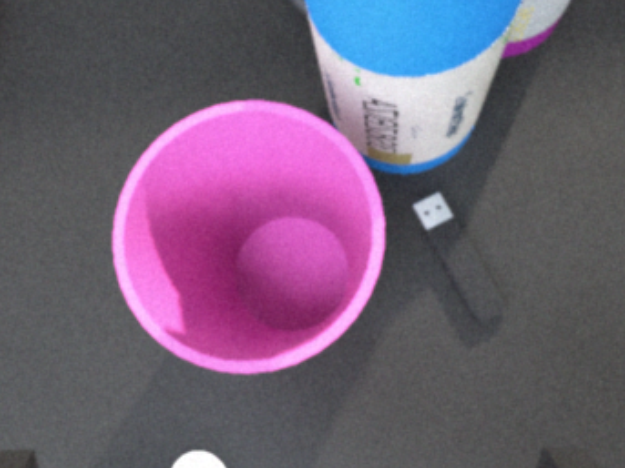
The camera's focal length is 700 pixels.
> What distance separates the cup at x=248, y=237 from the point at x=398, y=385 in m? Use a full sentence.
The point at x=398, y=385 lies at a distance from the cup at x=248, y=237 of about 0.087m.
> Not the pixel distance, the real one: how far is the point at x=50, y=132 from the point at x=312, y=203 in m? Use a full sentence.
From the point at x=50, y=132 to the point at x=312, y=203 it is 0.142m.
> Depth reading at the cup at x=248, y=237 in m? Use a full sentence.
Judging by eye, the cup at x=248, y=237 is 0.304m from the camera.
